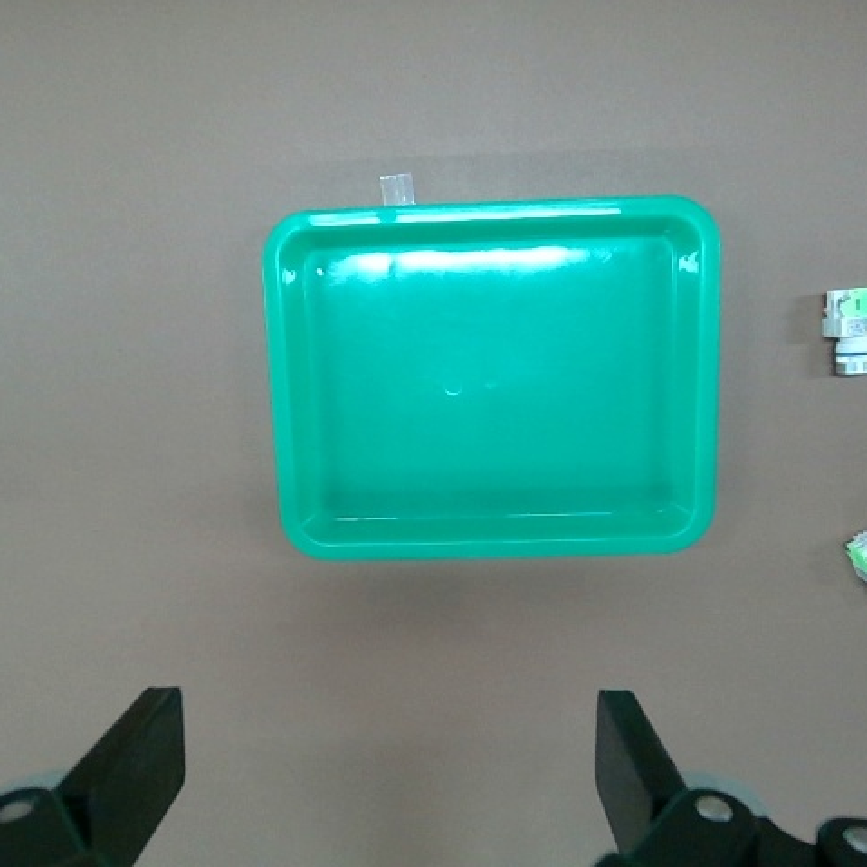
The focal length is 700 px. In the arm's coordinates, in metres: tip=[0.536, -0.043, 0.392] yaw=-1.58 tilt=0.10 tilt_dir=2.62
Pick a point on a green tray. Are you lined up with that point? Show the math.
Green tray: at (495, 540)
Where the gripper would land: (449, 429)
Offset right in the picture ≈ 0.035 m
Offset up in the picture ≈ -0.083 m
Picture right, in the arm's axes = (cos(yaw), sin(yaw)) = (cos(-1.58), sin(-1.58)) = (-0.009, -1.000)
Picture up, in the arm's axes = (-sin(yaw), cos(yaw)) = (1.000, -0.009)
Move = offset right · picture right + offset up · picture up = 0.035 · (-0.009, -1.000) + (-0.083) · (1.000, -0.009) = (-0.083, -0.034) m
Goal = tip + move = (0.536, -0.043) + (-0.083, -0.034) = (0.453, -0.077) m
Distance to move = √((-0.083)² + (-0.034)²) = 0.090 m
Lined up (within 0.02 m)? 0.090 ≥ 0.02, so no
